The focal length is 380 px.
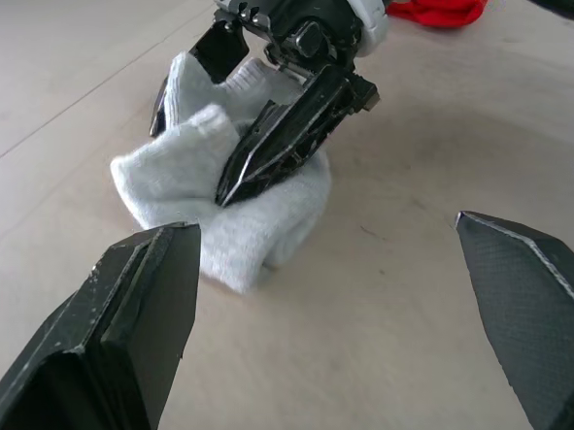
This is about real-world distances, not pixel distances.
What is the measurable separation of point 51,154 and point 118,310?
198mm

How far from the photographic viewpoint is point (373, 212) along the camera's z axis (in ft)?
0.61

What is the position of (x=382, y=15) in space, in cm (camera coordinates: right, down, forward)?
(4.3, -9.0, 17.1)

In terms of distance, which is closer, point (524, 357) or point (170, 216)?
point (524, 357)

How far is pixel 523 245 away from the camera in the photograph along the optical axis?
0.07m

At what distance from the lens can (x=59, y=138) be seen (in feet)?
0.75

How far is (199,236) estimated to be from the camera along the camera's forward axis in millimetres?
100

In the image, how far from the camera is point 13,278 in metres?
0.16

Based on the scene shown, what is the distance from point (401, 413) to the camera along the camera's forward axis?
13.0 centimetres

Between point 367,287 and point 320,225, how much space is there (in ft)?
0.12

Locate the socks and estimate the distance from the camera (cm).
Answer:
[260, 237], 15.3 cm

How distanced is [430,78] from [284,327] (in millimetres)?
218

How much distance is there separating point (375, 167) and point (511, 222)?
12.1cm

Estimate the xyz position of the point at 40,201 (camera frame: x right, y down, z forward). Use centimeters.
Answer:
(-12.5, -0.7, 19.4)

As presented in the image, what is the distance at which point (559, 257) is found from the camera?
6.9cm

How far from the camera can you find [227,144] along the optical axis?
163 millimetres

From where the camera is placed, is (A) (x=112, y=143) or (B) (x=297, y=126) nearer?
(B) (x=297, y=126)

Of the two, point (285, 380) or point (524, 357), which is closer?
point (524, 357)
